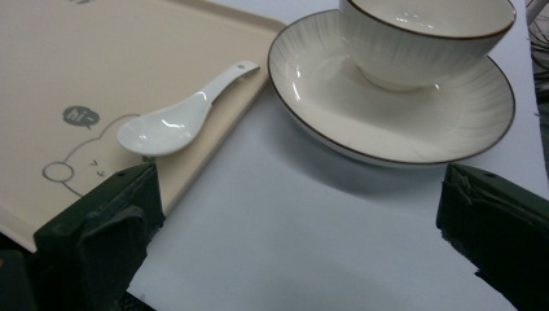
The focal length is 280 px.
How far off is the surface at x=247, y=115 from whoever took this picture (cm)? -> 22.3 cm
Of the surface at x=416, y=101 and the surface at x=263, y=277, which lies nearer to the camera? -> the surface at x=263, y=277
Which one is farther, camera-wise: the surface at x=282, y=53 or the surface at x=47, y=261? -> the surface at x=282, y=53
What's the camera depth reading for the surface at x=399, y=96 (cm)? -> 23.0 cm
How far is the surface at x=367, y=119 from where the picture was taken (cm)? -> 21.5 cm
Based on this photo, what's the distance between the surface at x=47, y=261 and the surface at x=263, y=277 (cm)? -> 11.5 cm
